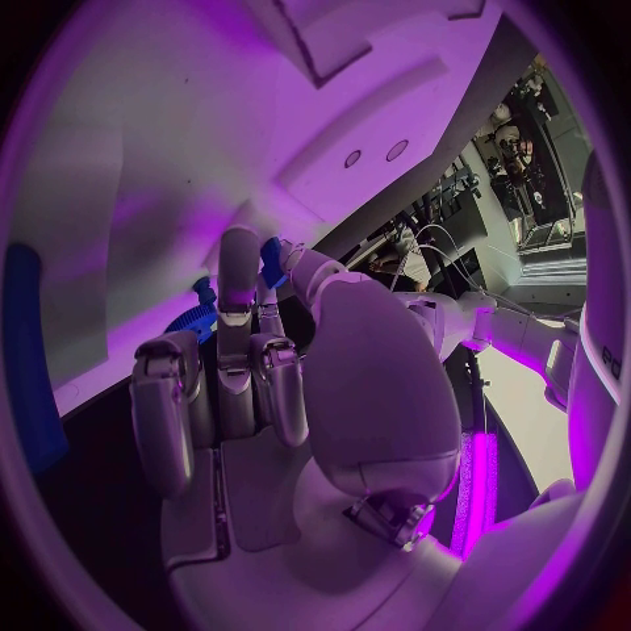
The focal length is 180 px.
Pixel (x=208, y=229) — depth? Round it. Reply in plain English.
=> That's 8 cm.
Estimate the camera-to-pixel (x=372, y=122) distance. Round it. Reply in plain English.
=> Roughly 7 cm.
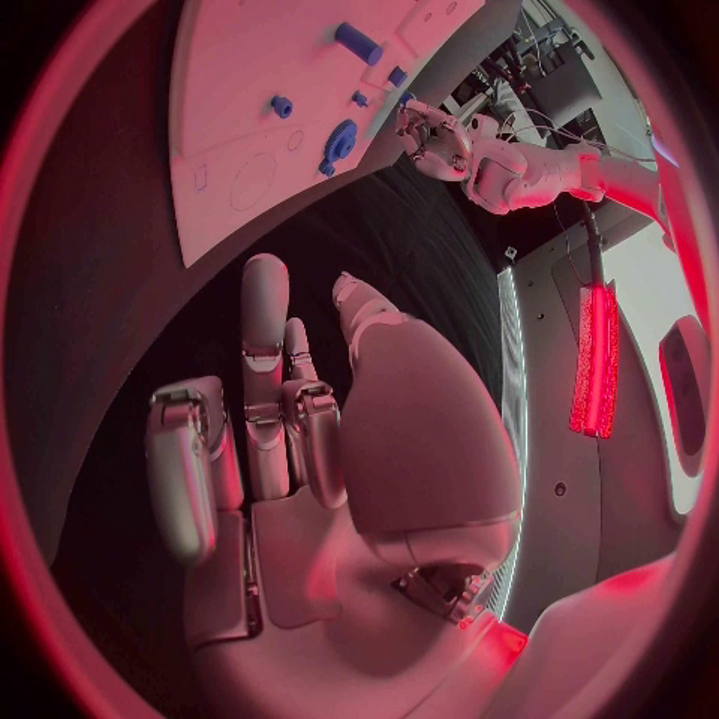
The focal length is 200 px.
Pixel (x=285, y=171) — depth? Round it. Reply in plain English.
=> That's 21 cm.
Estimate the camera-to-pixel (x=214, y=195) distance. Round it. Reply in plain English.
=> Roughly 14 cm.
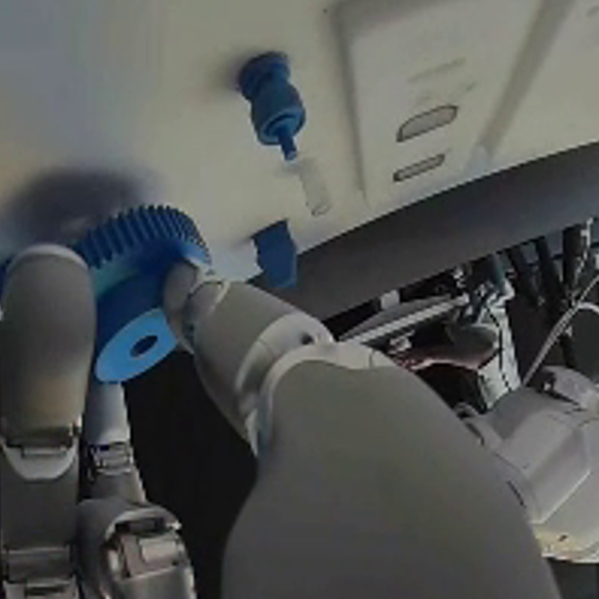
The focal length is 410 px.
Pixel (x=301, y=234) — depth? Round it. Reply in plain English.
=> That's 24 cm.
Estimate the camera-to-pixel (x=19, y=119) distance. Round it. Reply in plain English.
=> Roughly 8 cm.
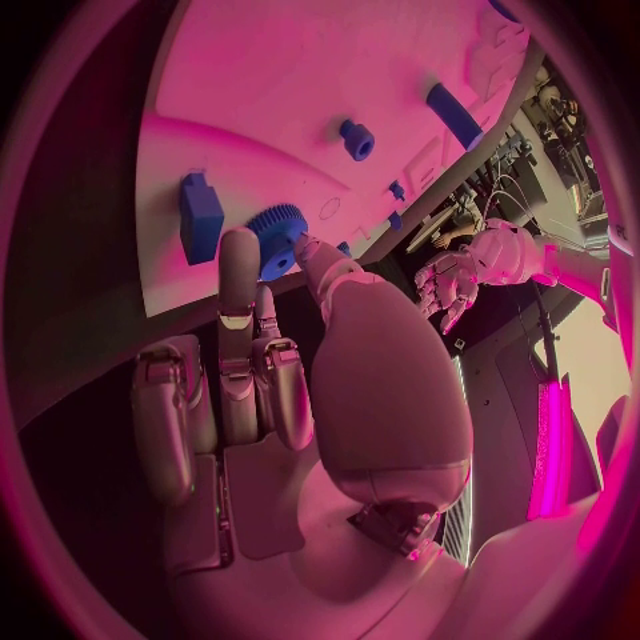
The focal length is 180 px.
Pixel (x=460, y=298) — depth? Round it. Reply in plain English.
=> That's 27 cm.
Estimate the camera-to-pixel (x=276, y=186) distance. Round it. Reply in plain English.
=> Roughly 10 cm.
